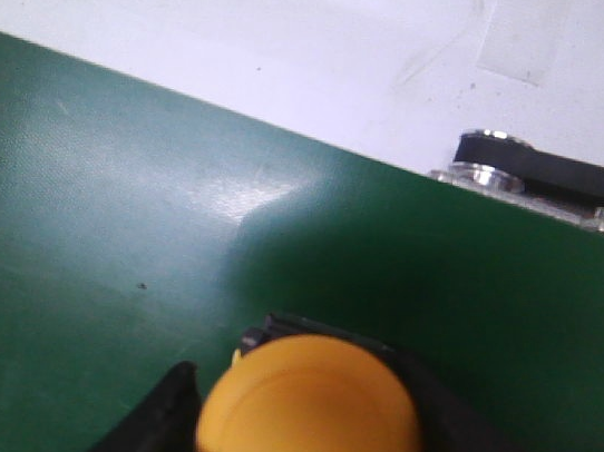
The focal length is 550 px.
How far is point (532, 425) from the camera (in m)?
0.161
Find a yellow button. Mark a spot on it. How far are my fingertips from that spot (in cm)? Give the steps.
Where the fingertips would meet: at (300, 400), depth ~ 11.7 cm
Yellow button: at (308, 440), depth ~ 8.0 cm
Ahead = object depth - fingertip depth = 8.0 - 11.7 = -3.7 cm
Right of the fingertips ~ 0.0 cm
Down from the fingertips ~ -0.4 cm
Distance = sqrt(ahead**2 + right**2 + down**2) = sqrt((-3.7)**2 + 0.0**2 + (-0.4)**2) = 3.7 cm
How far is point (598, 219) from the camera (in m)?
0.167
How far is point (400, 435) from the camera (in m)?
0.083
